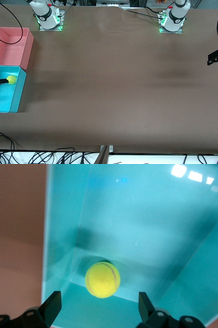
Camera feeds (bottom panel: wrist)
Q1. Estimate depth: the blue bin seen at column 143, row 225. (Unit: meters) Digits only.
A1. 0.224

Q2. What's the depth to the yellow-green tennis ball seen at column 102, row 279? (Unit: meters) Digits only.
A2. 0.228

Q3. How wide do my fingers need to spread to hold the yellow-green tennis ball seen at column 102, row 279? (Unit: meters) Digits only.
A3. 0.064

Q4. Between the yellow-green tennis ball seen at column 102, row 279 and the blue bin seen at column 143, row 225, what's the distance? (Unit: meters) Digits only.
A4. 0.115

